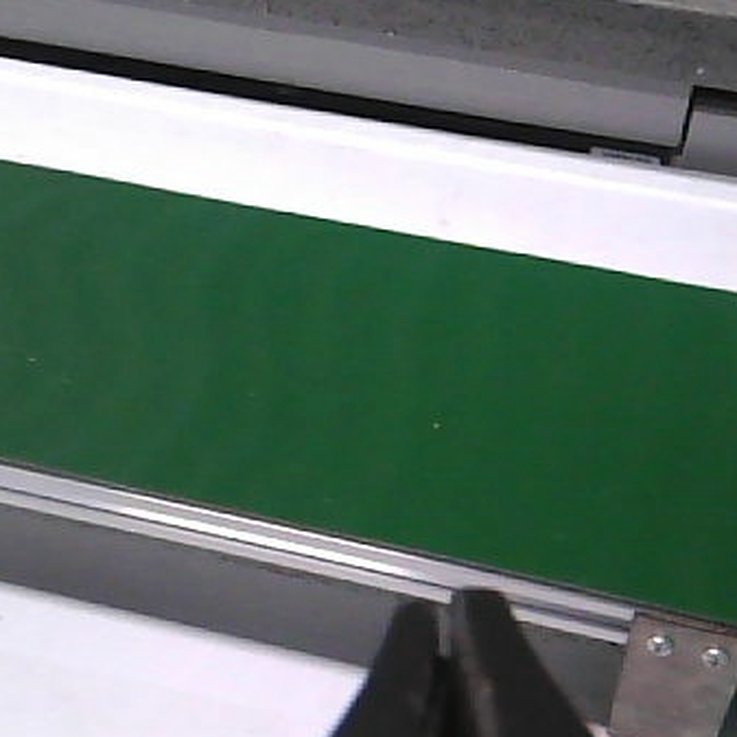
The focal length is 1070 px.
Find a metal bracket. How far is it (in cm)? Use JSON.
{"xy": [681, 668], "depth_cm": 31.6}
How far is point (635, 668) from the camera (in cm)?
32.2
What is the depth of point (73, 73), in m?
0.636
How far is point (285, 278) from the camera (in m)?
0.403
